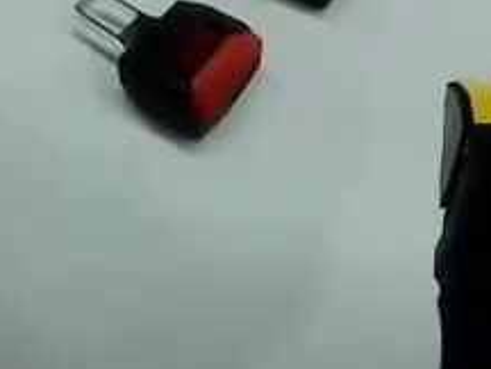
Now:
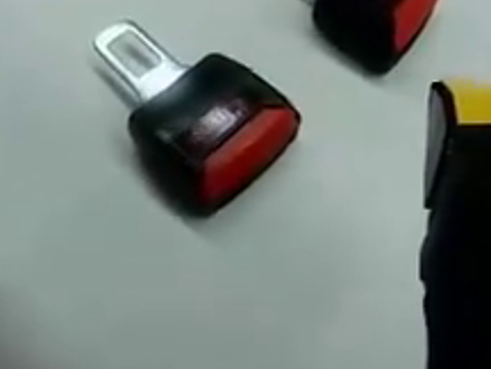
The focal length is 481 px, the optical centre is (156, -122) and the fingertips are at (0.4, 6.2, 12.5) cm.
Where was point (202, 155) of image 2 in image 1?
[187, 76]
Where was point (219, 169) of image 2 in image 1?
[203, 93]
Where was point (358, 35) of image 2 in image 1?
out of view
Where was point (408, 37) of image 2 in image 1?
out of view
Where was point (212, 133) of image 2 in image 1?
[192, 58]
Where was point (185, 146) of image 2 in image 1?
[171, 78]
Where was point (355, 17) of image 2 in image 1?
out of view
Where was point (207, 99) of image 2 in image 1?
[182, 33]
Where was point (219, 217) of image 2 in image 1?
[208, 137]
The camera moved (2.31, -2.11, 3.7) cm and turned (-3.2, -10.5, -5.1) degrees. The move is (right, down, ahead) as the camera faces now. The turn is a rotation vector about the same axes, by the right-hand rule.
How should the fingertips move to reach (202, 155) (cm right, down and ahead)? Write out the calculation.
In image 1: (187, 76)
Lens distortion: too large to triangulate
Depth ≈ 13.8 cm
Right of the camera ≈ 1.5 cm
Down from the camera ≈ 9.1 cm
Offset = (right, down, depth) − fingertips = (1.5, 9.1, 13.8) − (0.4, 6.2, 12.5) = (1.1, 2.9, 1.3) cm
If I closed now, would that point be between the fingertips? no
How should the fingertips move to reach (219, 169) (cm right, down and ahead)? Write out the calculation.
In image 1: (203, 93)
Lens distortion: too large to triangulate
Depth ≈ 13.6 cm
Right of the camera ≈ 2.1 cm
Down from the camera ≈ 9.5 cm
Offset = (right, down, depth) − fingertips = (2.1, 9.5, 13.6) − (0.4, 6.2, 12.5) = (1.7, 3.3, 1.1) cm
If I closed now, would that point be between the fingertips? no
